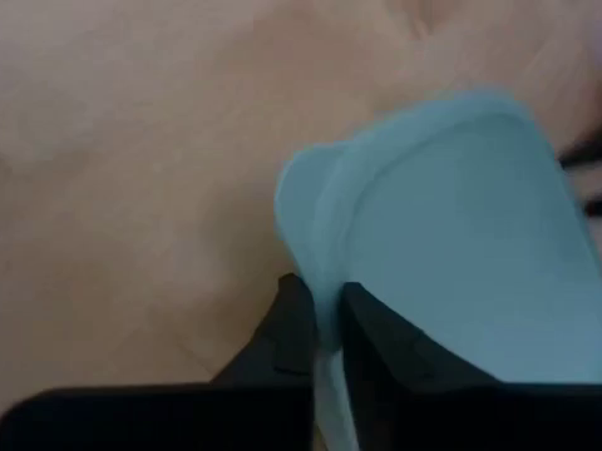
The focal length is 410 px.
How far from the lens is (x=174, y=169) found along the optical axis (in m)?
0.11

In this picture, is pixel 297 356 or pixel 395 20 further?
pixel 395 20

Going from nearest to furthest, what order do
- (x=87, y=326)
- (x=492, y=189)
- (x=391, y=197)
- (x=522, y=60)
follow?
(x=87, y=326)
(x=391, y=197)
(x=492, y=189)
(x=522, y=60)

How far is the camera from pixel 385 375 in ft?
0.21

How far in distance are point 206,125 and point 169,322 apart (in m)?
0.06

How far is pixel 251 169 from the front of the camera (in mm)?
122

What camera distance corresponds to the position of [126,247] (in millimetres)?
102

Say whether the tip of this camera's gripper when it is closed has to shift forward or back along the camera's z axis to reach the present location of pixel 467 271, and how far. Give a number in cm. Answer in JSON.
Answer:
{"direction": "forward", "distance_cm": 4.7}

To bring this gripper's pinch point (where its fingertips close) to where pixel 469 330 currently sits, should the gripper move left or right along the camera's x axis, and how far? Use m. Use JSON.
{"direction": "right", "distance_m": 0.055}

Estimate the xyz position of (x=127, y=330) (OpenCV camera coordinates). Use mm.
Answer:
(-43, 26, 99)

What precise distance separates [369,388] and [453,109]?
130mm

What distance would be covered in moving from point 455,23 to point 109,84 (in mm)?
150

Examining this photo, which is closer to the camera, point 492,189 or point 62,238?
point 62,238

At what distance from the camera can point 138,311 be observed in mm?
101

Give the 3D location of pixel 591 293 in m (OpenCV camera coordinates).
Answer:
(0.137, 0.032, 0.191)

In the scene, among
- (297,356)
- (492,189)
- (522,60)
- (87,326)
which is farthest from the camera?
(522,60)

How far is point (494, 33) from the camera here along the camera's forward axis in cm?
19.4

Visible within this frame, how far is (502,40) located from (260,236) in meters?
0.16

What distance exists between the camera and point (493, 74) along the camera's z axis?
188 millimetres

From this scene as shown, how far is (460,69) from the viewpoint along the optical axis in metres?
0.18

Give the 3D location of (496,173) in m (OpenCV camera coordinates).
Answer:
(0.082, -0.022, 0.172)

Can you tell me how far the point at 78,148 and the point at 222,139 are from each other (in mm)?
38

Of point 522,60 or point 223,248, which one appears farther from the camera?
point 522,60

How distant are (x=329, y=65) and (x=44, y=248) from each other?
10.5 cm

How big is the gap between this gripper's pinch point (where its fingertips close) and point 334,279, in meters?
0.01

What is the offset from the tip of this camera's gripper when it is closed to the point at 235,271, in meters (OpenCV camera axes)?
(-0.028, -0.007, 0.005)

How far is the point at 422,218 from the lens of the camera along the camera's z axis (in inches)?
5.86
